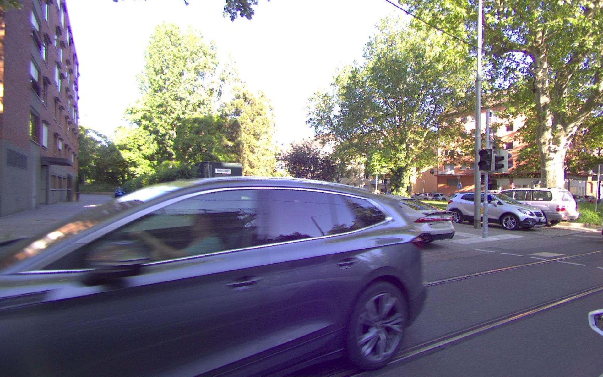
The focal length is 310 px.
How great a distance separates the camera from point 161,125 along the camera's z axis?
5266 cm

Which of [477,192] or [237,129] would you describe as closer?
[477,192]

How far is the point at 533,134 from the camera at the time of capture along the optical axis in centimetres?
1824

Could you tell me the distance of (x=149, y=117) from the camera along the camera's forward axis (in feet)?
209

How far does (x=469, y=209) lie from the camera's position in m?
15.3

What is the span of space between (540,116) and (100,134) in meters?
77.6

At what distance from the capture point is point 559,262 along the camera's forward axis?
6.65 metres

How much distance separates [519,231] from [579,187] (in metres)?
56.0

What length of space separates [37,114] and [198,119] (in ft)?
64.7

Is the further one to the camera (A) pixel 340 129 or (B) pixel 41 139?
(A) pixel 340 129

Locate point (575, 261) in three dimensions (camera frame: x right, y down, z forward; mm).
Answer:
(6005, 1499, 6827)

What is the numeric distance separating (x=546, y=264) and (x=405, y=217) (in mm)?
5370

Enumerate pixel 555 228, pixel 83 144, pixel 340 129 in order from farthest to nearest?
1. pixel 83 144
2. pixel 340 129
3. pixel 555 228

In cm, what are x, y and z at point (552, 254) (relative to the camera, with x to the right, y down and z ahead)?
(611, 149, 760)

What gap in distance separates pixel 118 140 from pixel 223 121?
129 feet

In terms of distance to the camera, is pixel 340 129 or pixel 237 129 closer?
pixel 237 129

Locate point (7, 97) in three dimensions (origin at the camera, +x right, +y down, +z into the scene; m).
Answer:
(-14.18, -4.28, 14.80)

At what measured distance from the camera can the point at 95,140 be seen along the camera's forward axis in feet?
246

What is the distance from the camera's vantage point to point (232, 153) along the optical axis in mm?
37699

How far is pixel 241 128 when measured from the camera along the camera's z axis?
136 ft

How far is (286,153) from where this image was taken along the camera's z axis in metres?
48.5

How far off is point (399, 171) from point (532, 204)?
27.6 meters

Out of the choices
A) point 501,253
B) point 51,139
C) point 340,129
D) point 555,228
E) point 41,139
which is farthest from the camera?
point 340,129
